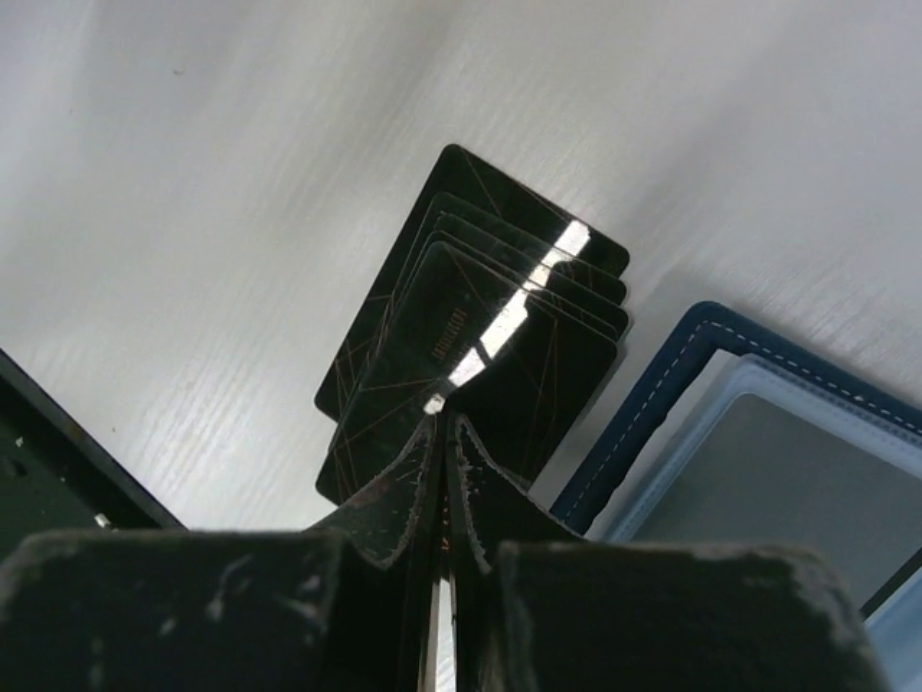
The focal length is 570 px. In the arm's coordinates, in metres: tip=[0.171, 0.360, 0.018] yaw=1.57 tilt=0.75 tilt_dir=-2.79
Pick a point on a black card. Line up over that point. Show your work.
Black card: pixel (468, 327)
Where the gripper would land: (455, 419)
Gap right in the image ~ 0.004 m
Gap up in the image ~ 0.026 m
Image right, in the arm's axes = (cos(yaw), sin(yaw)) = (cos(1.57), sin(1.57)) = (0.001, 1.000)
Image up, in the arm's axes = (-sin(yaw), cos(yaw)) = (-1.000, 0.001)
Move = gap right * image right + gap up * image up = 0.004 * (0.001, 1.000) + 0.026 * (-1.000, 0.001) = (-0.026, 0.004) m
Goal = tip + move = (0.171, 0.360) + (-0.026, 0.004) = (0.145, 0.364) m
Distance to move = sqrt((-0.026)**2 + 0.004**2) = 0.026 m
Lined up already (within 0.02 m)? 0.026 >= 0.02, so no
